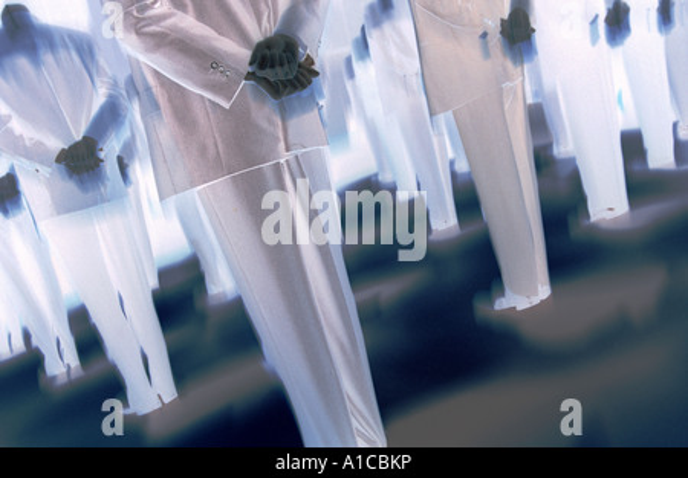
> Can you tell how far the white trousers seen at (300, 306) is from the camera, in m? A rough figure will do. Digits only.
2.1
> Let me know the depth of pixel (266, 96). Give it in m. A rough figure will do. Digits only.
2.0
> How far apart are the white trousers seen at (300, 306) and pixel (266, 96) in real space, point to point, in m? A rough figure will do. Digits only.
0.5
